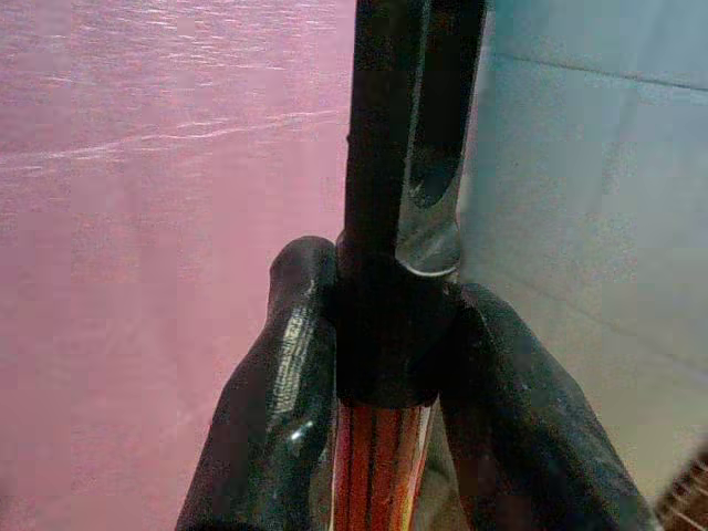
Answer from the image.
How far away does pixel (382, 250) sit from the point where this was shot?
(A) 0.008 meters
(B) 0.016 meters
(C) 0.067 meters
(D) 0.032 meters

C

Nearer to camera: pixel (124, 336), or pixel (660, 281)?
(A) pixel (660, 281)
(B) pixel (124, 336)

B

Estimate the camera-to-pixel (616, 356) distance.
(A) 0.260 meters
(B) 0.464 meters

B

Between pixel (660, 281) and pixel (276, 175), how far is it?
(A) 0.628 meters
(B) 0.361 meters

B

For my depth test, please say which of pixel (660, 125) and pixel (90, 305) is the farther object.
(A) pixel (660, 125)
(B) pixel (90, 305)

A

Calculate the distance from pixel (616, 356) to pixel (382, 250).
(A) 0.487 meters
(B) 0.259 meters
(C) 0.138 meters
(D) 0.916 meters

A

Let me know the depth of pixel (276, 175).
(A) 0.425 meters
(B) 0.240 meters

B

